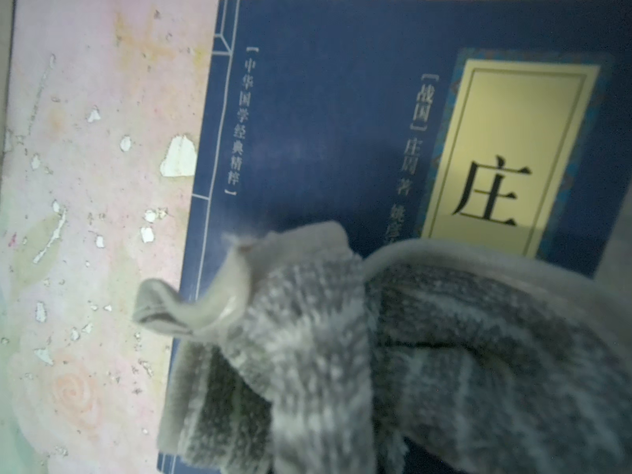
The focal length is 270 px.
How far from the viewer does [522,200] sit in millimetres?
75

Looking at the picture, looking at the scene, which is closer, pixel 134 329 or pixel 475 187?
pixel 475 187

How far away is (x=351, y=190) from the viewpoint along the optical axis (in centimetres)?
8.8

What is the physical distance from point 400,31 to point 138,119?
0.107 metres

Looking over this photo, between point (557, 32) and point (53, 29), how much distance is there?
194mm

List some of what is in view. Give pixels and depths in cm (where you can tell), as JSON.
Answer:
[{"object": "cloth", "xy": [387, 349]}, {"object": "book", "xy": [326, 123], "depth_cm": 8.9}]

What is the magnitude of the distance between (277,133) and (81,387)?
16.0 centimetres

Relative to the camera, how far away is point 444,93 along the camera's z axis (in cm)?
7.9

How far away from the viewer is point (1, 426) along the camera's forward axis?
6.26 inches

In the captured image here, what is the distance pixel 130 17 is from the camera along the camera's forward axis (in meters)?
0.110

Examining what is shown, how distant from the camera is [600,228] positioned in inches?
2.84

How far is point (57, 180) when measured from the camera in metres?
0.129

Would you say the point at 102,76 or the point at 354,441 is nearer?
the point at 354,441

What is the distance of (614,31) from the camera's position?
0.221ft

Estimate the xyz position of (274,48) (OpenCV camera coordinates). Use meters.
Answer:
(-0.014, -0.061, 0.093)

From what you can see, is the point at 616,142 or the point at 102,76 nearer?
the point at 616,142

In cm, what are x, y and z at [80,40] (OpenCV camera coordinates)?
(-10.4, -8.1, 11.8)

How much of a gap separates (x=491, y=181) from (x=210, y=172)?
0.096 meters
